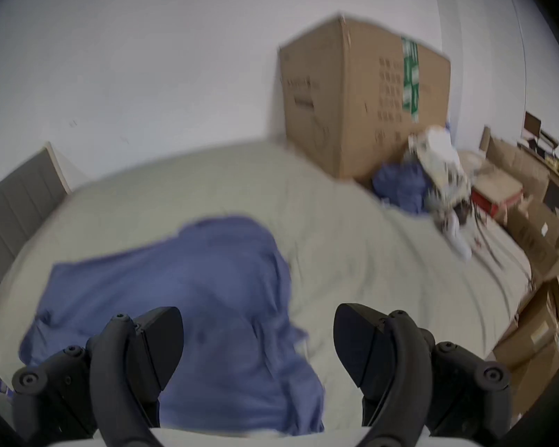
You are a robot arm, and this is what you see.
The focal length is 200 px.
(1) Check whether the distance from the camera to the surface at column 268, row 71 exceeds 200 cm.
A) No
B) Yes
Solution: A
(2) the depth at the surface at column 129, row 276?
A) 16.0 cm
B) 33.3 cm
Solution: B
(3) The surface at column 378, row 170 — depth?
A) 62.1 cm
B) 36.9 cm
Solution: A
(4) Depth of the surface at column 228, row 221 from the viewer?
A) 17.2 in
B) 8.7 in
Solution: A
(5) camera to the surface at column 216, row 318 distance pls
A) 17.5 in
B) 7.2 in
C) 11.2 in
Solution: C
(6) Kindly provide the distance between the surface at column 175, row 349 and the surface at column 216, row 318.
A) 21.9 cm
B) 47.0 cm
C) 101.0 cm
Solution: A
